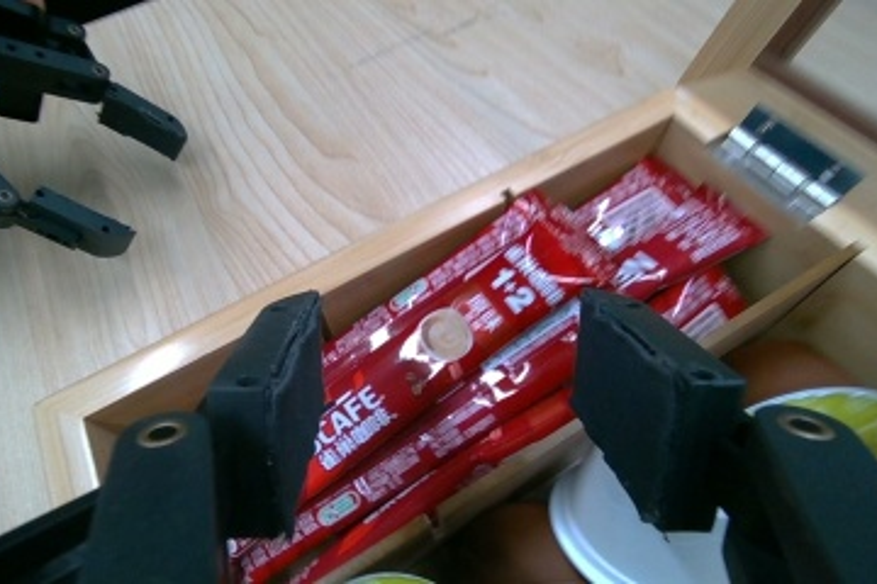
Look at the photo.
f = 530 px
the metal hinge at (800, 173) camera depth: 0.161 m
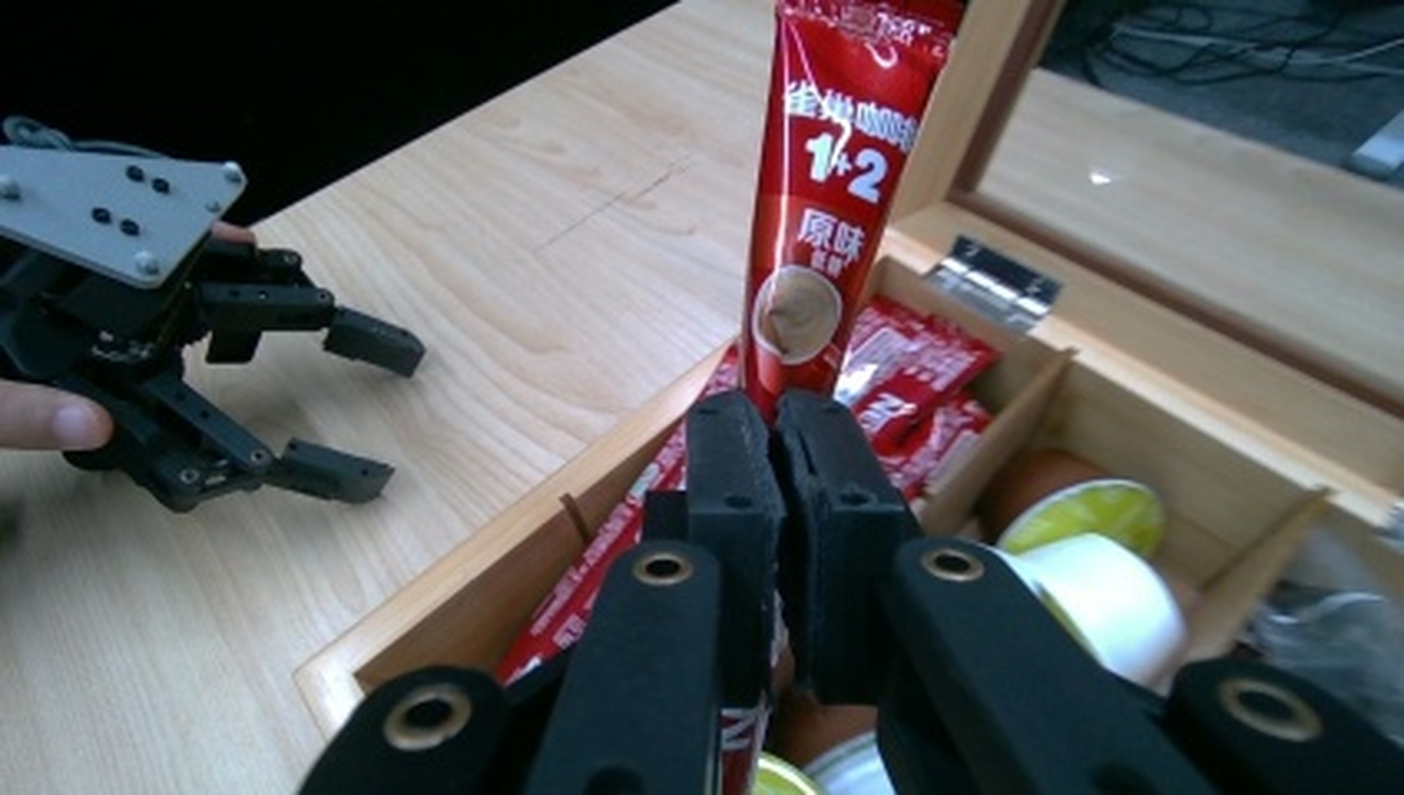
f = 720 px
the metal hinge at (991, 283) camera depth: 0.235 m
